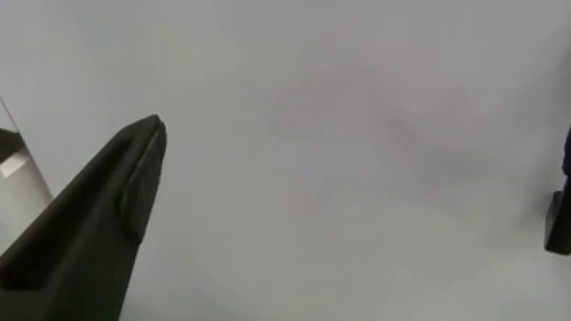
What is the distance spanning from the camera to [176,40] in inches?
10.70

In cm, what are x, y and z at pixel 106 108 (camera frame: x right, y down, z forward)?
(-10.9, -3.2, 33.3)

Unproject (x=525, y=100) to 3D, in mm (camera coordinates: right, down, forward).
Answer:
(98, -25, 206)

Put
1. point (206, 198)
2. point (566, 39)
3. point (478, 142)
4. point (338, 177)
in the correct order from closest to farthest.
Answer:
point (566, 39) → point (478, 142) → point (338, 177) → point (206, 198)

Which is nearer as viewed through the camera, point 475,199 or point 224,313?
point 475,199

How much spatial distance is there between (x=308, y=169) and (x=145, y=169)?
0.182 meters

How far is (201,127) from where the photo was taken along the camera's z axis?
0.305 metres

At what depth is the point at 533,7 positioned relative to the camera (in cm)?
18.2

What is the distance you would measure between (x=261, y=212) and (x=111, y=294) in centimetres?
23.6

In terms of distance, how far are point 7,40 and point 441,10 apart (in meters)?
0.266

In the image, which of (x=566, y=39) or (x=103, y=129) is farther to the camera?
(x=103, y=129)

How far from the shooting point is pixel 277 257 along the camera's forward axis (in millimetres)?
356

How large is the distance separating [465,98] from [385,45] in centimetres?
4.1

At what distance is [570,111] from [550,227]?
0.053 metres

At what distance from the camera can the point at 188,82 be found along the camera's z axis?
0.941ft

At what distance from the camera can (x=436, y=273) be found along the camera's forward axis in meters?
0.295

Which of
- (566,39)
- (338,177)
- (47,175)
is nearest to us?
(566,39)

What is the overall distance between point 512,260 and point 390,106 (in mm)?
106

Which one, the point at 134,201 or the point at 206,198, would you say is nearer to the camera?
the point at 134,201

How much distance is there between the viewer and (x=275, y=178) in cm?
30.5

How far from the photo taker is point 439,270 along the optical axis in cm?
29.3

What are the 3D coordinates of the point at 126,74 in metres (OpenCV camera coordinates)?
(-0.090, -0.049, 0.306)

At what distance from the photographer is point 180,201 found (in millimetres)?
363
